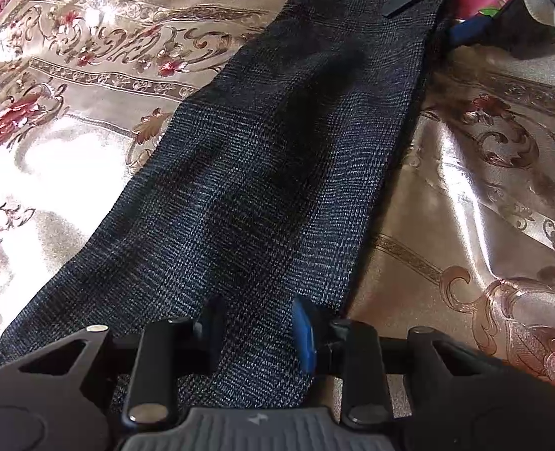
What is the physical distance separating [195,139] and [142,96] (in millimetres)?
101

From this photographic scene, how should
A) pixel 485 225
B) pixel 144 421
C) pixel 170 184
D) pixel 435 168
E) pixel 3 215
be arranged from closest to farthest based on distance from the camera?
pixel 144 421
pixel 485 225
pixel 435 168
pixel 170 184
pixel 3 215

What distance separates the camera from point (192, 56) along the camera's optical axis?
293 millimetres

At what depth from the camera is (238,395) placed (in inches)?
5.66

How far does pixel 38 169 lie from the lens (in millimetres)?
285

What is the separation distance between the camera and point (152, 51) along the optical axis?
31.8 centimetres

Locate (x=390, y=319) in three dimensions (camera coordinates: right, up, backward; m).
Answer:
(0.049, -0.041, -0.152)

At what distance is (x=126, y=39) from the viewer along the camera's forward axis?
371 mm

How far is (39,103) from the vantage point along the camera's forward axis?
0.353 m

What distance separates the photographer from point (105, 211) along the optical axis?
0.231 metres

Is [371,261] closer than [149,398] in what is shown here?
No

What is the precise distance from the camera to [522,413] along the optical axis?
53mm

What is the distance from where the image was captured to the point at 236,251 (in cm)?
17.9

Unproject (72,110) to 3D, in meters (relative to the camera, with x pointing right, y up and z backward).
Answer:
(-0.203, 0.114, -0.319)

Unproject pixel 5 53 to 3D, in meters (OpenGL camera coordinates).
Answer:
(-0.425, 0.269, -0.422)

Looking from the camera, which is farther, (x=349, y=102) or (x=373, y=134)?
(x=349, y=102)

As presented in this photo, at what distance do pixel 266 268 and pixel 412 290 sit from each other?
0.225 ft

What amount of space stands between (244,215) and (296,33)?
0.182 m

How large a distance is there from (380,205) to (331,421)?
0.128 meters

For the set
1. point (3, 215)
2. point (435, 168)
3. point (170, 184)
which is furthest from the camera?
point (3, 215)

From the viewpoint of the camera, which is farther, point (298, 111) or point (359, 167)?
point (298, 111)

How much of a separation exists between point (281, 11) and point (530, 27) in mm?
214

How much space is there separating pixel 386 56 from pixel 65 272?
9.86 inches
